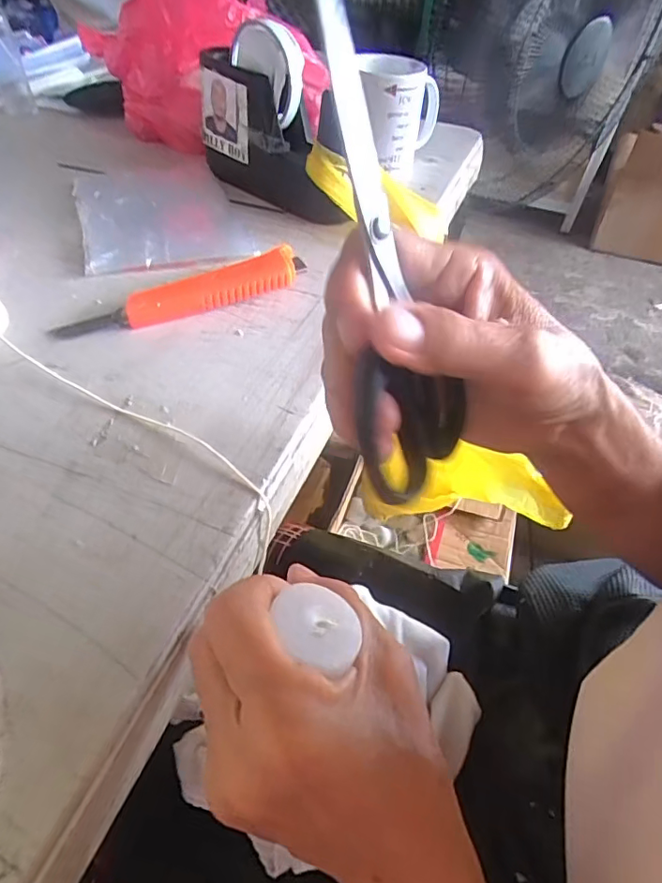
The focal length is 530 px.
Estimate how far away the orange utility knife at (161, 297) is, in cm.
37.3
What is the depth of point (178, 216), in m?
0.480
